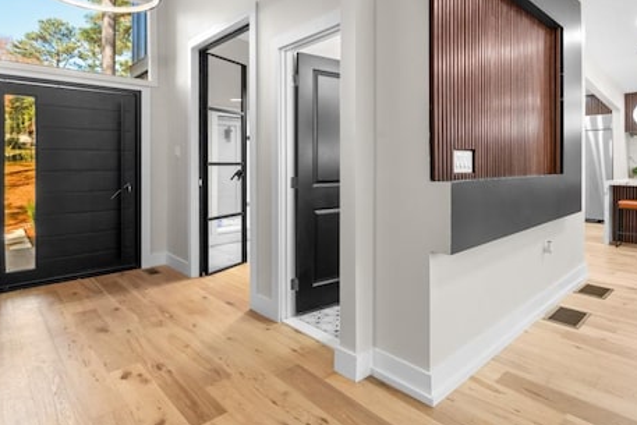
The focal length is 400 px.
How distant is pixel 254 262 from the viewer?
3.30m

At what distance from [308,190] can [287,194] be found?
0.18m

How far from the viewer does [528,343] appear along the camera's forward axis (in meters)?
2.53

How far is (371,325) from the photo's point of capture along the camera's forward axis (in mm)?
2206

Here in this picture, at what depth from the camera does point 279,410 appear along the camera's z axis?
6.24 feet

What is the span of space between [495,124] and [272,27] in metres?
1.84

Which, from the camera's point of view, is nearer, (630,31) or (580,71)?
(580,71)

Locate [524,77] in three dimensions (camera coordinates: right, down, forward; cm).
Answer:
(144, -94, 267)

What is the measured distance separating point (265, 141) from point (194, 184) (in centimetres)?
151

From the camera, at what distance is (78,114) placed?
4313 mm

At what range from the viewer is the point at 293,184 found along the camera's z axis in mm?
3046

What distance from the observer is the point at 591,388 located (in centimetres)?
198

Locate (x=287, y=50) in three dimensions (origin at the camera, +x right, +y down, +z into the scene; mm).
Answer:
(-219, -1201, 2987)

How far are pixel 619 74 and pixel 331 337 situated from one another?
751 centimetres

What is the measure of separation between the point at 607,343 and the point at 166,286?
3754 millimetres

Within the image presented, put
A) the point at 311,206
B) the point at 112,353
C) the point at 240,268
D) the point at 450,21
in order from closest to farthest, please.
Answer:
the point at 450,21, the point at 112,353, the point at 311,206, the point at 240,268

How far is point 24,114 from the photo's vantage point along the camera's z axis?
4.01 meters

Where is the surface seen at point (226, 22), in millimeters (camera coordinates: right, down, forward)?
(-820, -1713, 3673)

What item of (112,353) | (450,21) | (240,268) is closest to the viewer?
(450,21)

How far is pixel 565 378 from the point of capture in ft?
6.86

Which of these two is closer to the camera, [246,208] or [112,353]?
[112,353]

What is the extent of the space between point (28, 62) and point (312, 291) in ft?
11.6

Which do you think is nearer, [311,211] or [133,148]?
[311,211]
